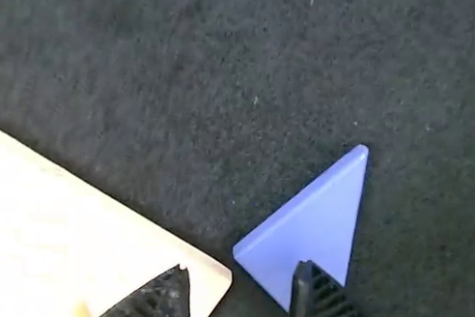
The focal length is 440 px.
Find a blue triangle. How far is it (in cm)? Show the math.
Pixel: (313, 227)
Opposite edges: (295, 196), (349, 262)
Size in pixels = √((349 - 295)² + (262 - 196)²) = 85 px
Physical size ≈ 2.7 cm
Depth = focal length × physical size / size in pixels = 440 × 2.7 / 85 = 14.0 cm
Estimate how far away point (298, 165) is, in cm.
12.8
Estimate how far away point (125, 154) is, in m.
0.125
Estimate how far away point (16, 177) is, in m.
0.125
